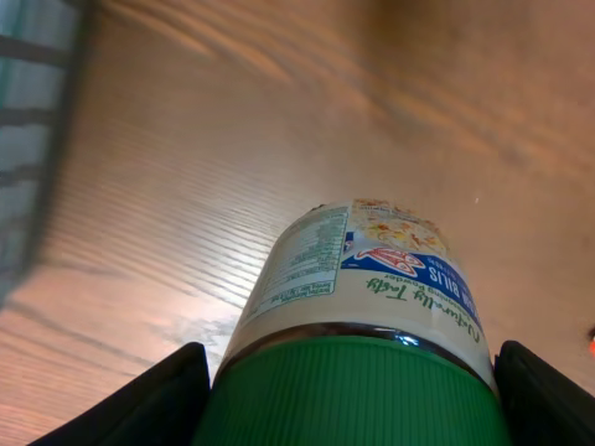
1. Give me the depth of the green-lidded jar at x=355, y=367. In cm, please. Leave out the unit.
6.7
